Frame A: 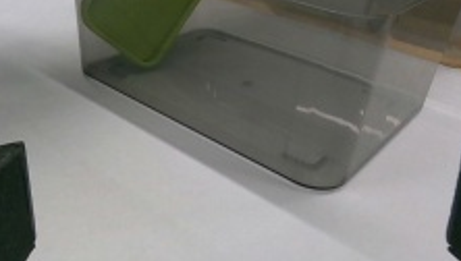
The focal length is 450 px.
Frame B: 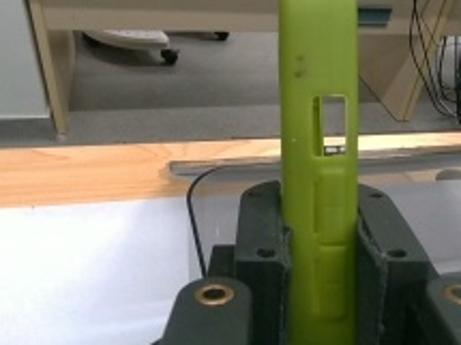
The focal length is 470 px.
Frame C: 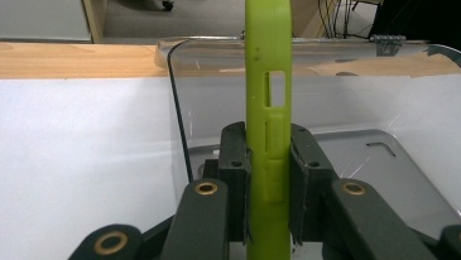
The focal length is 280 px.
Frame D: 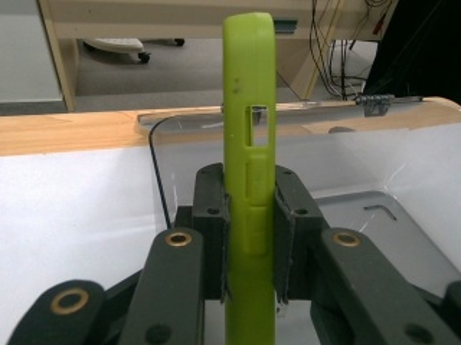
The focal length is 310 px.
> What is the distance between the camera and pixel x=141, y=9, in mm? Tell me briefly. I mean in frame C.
1720mm from the camera.
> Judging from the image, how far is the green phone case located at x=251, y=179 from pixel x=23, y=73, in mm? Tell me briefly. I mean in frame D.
Around 1424mm, point to point.
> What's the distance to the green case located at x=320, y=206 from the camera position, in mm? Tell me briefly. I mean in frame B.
That's 91mm.
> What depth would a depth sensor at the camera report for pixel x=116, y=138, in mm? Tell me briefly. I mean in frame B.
Roughly 1496mm.
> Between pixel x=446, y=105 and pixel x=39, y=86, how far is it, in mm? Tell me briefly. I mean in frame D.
Best guess: 1412mm.
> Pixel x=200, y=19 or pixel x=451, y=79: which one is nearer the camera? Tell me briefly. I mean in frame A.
Pixel x=200, y=19 is closer to the camera.
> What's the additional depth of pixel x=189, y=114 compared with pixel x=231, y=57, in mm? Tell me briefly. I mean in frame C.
87mm behind.
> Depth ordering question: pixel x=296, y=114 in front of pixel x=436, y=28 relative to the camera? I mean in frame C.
yes
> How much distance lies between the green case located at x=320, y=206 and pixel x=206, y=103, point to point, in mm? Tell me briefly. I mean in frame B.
The distance is about 1630mm.
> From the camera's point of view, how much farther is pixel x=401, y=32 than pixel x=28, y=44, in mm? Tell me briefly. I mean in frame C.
Pixel x=401, y=32 is farther by 886mm.
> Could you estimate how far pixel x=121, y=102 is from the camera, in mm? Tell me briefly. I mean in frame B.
Pixel x=121, y=102 sits about 1677mm away.
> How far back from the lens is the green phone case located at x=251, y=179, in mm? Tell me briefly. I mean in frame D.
It's about 93mm away.
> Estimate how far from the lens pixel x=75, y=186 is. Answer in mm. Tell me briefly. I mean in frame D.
It's about 259mm away.
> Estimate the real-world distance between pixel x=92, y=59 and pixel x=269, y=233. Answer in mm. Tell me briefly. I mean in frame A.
Around 195mm.
